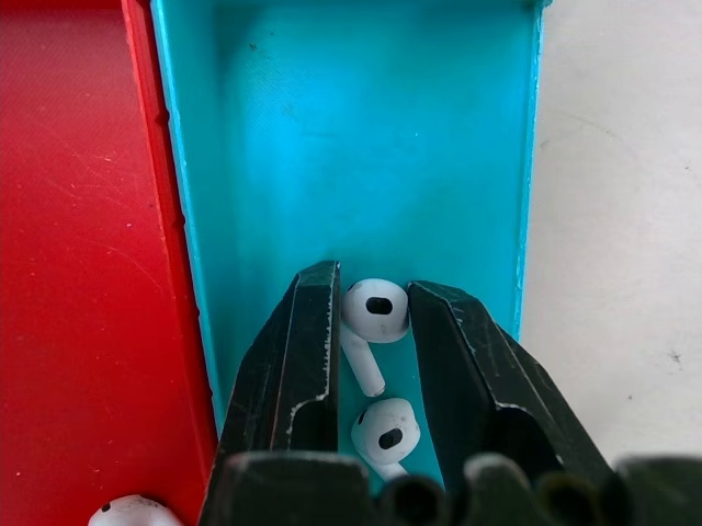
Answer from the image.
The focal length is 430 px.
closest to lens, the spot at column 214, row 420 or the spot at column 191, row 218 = The spot at column 191, row 218.
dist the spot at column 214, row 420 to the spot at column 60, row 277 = 2.0 inches.
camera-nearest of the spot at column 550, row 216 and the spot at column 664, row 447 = The spot at column 550, row 216.
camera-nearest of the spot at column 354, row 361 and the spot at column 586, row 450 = The spot at column 586, row 450.
